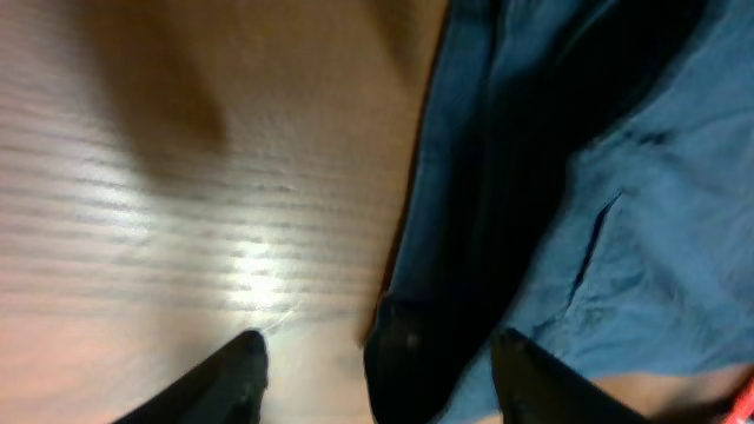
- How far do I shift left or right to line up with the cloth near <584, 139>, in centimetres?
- right 8.9 cm
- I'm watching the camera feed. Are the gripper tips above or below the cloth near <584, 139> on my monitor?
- below
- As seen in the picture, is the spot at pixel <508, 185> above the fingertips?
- yes
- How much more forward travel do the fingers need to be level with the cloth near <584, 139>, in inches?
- 3.6 in
